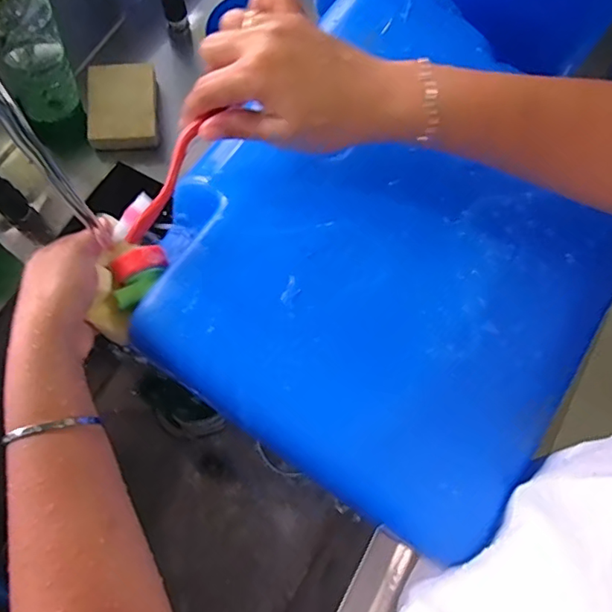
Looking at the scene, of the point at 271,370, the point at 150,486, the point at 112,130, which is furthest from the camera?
the point at 150,486

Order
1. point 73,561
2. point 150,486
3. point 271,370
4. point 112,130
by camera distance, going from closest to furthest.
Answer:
1. point 73,561
2. point 271,370
3. point 112,130
4. point 150,486

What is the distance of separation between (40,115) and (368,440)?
489 millimetres

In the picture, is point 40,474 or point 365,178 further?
point 365,178

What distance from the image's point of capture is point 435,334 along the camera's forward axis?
14.13 inches

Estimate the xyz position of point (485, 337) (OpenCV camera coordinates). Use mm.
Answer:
(119, 21, 361)

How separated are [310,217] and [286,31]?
0.390ft

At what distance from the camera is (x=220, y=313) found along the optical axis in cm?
35.5

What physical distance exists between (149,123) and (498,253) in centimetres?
41.4

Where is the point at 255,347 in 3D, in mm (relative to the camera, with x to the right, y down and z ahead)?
(-34, 27, 350)

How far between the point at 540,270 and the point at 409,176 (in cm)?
11.1

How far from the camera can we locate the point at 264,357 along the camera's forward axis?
13.72 inches

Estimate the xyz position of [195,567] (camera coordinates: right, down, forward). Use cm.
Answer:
(-16.5, 39.0, 80.2)

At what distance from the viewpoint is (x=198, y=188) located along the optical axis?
0.40 meters

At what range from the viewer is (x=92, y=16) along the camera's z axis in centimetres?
62.1

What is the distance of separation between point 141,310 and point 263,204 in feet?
0.37

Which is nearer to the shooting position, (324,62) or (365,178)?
(324,62)

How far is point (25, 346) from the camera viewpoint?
1.017ft

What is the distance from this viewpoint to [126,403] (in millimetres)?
806

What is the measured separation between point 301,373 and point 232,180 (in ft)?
0.50

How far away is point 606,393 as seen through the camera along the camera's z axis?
1444 millimetres

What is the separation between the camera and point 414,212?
15.06 inches

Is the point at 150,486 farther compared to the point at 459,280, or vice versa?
the point at 150,486
